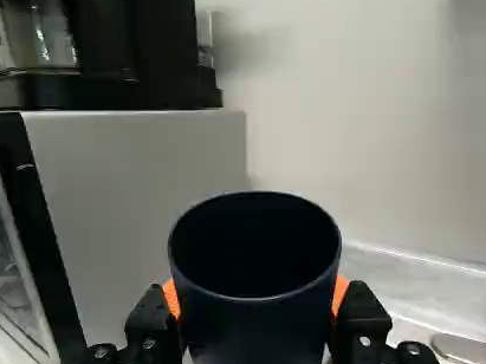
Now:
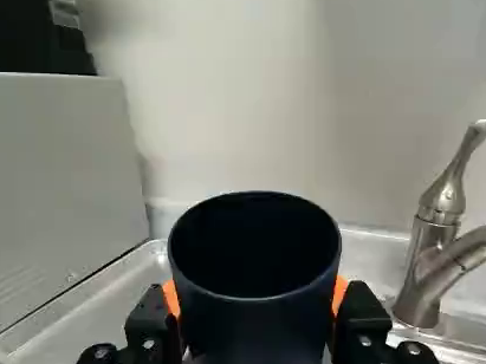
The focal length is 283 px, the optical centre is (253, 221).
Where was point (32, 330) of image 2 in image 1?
hidden
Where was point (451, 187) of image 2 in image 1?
out of view
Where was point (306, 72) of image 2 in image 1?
[434, 106]
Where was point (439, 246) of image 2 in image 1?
out of view
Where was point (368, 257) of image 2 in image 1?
out of view
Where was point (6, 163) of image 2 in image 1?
[165, 186]
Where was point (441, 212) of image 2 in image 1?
out of view
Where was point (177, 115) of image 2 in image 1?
[288, 142]
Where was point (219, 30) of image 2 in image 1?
[343, 65]
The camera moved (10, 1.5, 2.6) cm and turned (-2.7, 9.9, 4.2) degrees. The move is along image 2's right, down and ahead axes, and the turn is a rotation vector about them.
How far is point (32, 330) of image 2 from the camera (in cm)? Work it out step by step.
Same point in image 1: hidden, so can't triangulate
Estimated depth ≈ 36.2 cm
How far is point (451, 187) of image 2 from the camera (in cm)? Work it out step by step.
Same point in image 1: out of view, so can't triangulate
Estimated depth ≈ 31.0 cm
